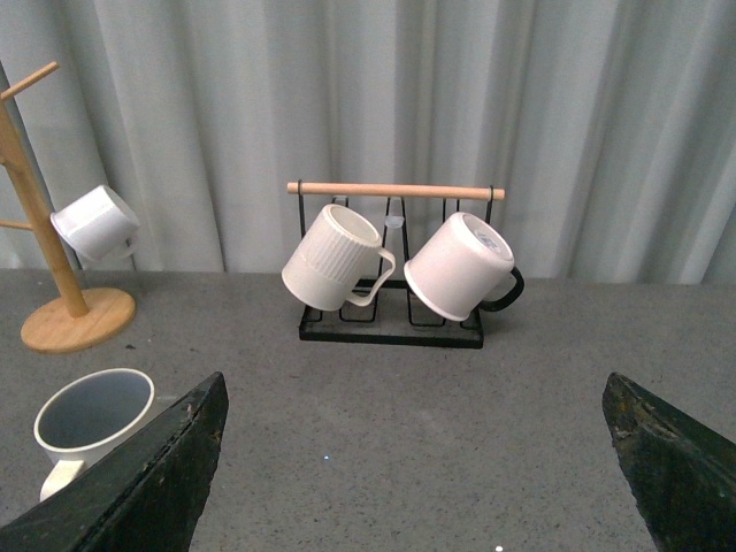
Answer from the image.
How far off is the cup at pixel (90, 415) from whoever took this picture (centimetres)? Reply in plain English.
Close to 37.7 cm.
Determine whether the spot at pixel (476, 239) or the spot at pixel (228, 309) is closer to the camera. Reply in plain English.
That would be the spot at pixel (476, 239).
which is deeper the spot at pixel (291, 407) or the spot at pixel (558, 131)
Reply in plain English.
The spot at pixel (558, 131), I'd say.
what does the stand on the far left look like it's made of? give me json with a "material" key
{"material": "wood"}
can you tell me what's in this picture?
two white mugs lean on a black rack in front of a grey curtain, with another mug hanging on a wooden stand at the left, a grey-lined mug lying on its side near the front, and two dark gripper fingers at the bottom corners.
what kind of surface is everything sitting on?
a dark grey, speckled tabletop
